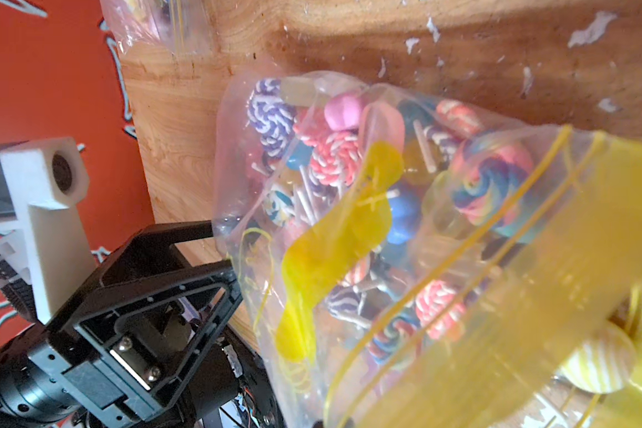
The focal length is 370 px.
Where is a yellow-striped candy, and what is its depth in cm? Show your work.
Pixel: (601, 358)
Edge pixels: (580, 388), (629, 339)
Apparent span = √((629 − 580)² + (388 − 339)²) = 69 px
Real span ≈ 1.9 cm
Distance = focal length × real span ÷ apparent span = 370 × 1.9 ÷ 69 = 10.2 cm
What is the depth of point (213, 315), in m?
0.209
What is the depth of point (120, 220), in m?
0.621
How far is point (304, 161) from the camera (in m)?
0.172
